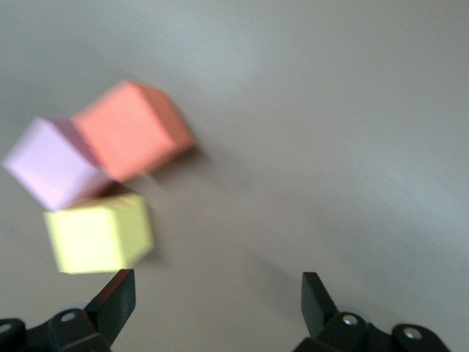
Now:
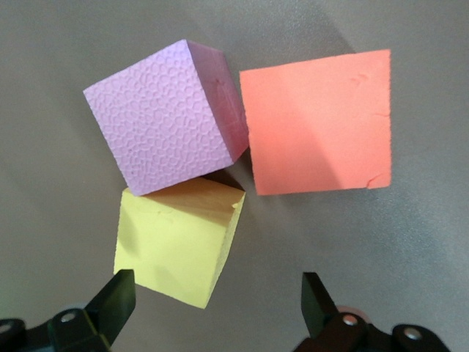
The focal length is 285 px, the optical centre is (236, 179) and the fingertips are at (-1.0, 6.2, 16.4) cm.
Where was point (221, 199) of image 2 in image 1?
[117, 199]
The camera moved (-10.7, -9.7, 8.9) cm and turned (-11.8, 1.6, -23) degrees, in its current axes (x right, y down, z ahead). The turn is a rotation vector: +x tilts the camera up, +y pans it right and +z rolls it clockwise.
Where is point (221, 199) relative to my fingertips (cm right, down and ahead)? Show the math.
In image 1: (117, 199)
Lens distortion: small
With the camera's turn undone = (117, 199) rotated by (11.8, -1.6, 23) degrees = (118, 90)
Shift in y = 90 - 199 = -109 px
Pixels from centre = 90 - 179 = -89 px
Depth = (focal length × move down - pixels from centre × move ahead) / shift = (285 × (-9.7) - (-89) × 8.9) / (-109) = (-2764.5 - (-792.1)) / (-109) = -1972.4 / (-109) = 18.1 cm
Right of the camera = (x - centre x) × depth / focal length = (221 - 236) × 18.1 / 285 = -1.0 cm
Down from the camera = (y - centre y) × depth / focal length = (199 - 179) × 18.1 / 285 = 1.3 cm
From the fingertips = (right, down, depth) - fingertips = (-1.0, 1.3, 18.1) - (-1.0, 6.2, 16.4) = (0.0, -4.9, 1.7) cm
Would the fingertips close on that exact spot? no
